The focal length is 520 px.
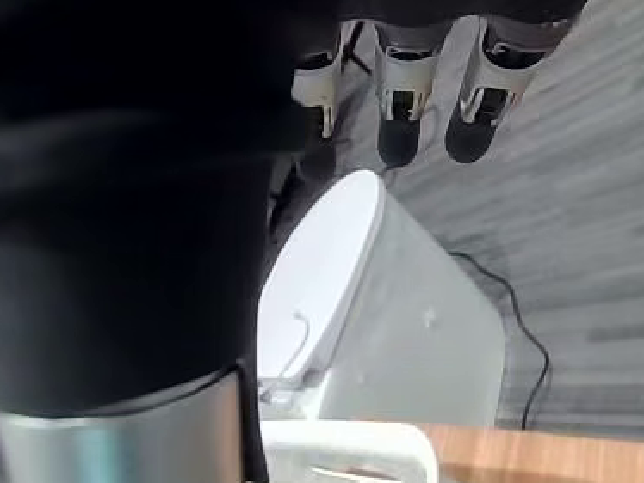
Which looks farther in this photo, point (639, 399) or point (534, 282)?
point (534, 282)

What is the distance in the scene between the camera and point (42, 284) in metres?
0.047

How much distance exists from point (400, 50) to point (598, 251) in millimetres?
1007

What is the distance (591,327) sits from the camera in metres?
0.918

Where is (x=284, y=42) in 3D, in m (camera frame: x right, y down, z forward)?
(-0.004, -0.021, 0.057)

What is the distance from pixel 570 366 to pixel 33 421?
997 mm

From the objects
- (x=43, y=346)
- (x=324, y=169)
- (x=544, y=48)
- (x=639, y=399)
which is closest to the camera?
(x=43, y=346)

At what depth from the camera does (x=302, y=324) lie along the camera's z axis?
83.8cm

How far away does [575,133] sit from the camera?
4.194 ft

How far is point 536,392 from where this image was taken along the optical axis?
930mm

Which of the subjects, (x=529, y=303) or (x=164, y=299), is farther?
(x=529, y=303)

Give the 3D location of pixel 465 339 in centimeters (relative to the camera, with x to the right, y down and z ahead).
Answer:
(24.8, 17.0, 88.7)

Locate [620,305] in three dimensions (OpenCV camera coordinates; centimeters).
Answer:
(52.1, 11.2, 89.6)

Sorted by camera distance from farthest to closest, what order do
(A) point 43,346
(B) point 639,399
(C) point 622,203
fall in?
(C) point 622,203, (B) point 639,399, (A) point 43,346

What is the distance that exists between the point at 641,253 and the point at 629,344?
183mm

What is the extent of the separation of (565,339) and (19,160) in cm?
103.7

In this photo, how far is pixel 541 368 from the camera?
3.131 ft

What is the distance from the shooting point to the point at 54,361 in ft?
0.162

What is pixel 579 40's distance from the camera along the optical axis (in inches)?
59.75

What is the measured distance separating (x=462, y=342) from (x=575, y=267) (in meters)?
0.325

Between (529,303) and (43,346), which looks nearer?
(43,346)

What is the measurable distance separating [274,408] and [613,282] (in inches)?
25.44

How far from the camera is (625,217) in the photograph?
3.267 ft
